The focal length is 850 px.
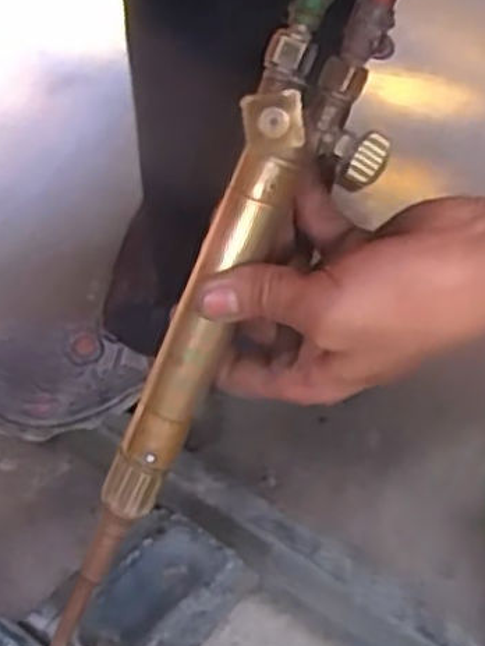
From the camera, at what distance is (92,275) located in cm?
94.4

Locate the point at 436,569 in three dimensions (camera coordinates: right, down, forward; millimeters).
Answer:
(154, 198, 705)

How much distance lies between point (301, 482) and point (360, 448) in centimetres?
7.3

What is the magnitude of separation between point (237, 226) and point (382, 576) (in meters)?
0.341

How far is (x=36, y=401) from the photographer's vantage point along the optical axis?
0.651 metres

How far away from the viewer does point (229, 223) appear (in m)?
0.359

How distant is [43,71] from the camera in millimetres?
1247

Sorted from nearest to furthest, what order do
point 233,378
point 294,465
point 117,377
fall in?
point 233,378
point 117,377
point 294,465

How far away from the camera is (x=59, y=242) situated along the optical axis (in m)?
0.989

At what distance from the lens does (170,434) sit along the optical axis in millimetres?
380

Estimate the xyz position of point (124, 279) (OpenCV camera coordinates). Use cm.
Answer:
(-9.4, -3.4, 66.4)

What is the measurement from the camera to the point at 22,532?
66.8cm

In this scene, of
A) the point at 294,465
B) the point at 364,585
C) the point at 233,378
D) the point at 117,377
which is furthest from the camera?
the point at 294,465

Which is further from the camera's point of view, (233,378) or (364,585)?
(364,585)

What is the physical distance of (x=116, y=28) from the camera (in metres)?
1.691

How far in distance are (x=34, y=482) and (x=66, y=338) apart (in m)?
0.122

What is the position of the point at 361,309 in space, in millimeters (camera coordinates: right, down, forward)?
(43, -5, 319)

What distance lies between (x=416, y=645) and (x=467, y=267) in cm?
35.7

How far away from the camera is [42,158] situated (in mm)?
1110

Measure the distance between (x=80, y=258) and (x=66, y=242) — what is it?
0.042 m

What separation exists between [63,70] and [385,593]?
3.125ft

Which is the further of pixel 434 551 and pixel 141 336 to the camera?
pixel 434 551
